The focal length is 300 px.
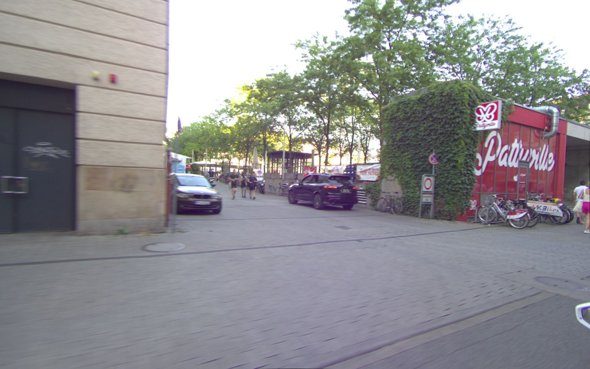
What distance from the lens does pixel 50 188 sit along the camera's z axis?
673 centimetres

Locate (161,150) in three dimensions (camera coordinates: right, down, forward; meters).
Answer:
(-3.31, -0.84, 7.37)

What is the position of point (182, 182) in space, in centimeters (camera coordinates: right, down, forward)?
(-508, -17, 1341)

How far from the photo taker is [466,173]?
1196 centimetres

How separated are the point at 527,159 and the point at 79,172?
1839 cm

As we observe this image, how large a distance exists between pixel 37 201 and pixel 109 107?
8.27 ft

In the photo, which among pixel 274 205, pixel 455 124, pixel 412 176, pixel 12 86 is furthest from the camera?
pixel 274 205

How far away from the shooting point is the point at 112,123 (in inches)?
261

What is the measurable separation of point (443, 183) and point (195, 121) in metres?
58.5

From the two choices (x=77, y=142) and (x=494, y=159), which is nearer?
(x=77, y=142)

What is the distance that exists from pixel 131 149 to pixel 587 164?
2949 centimetres

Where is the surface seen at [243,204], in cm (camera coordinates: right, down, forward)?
(-263, 86, 1490)

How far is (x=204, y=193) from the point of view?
10.7 m

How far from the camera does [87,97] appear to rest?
21.0 feet

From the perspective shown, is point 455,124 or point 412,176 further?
point 412,176

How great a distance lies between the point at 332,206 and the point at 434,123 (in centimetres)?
614

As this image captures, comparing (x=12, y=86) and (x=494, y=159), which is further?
(x=494, y=159)

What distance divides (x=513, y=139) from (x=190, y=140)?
6286 centimetres

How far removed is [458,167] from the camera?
11671 mm

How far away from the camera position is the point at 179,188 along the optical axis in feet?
34.8

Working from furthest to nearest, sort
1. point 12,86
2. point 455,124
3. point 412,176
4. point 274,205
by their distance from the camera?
point 274,205
point 412,176
point 455,124
point 12,86

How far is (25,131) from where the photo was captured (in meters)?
6.45

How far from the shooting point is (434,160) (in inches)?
491
